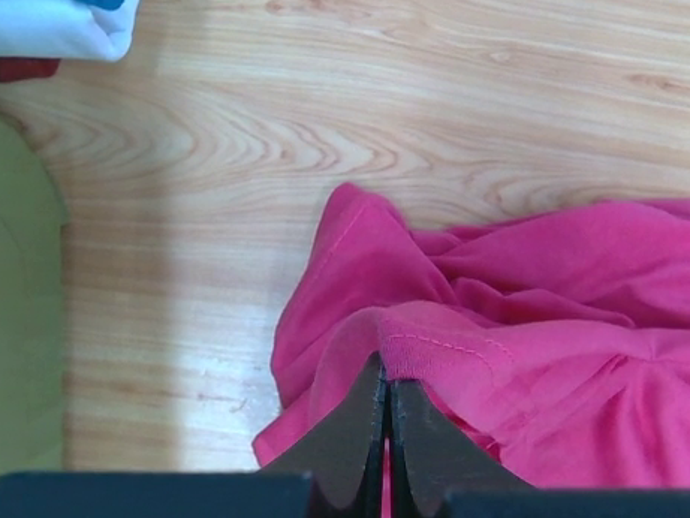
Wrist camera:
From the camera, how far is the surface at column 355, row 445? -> The depth is 8.8 centimetres.
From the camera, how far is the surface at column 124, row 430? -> The depth is 29.7 centimetres.
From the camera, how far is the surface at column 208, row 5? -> The depth is 30.4 centimetres.
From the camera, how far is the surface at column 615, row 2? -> The depth is 29.7 centimetres.
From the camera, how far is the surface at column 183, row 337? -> The depth is 29.8 centimetres.
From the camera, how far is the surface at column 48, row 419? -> The depth is 26.3 centimetres.
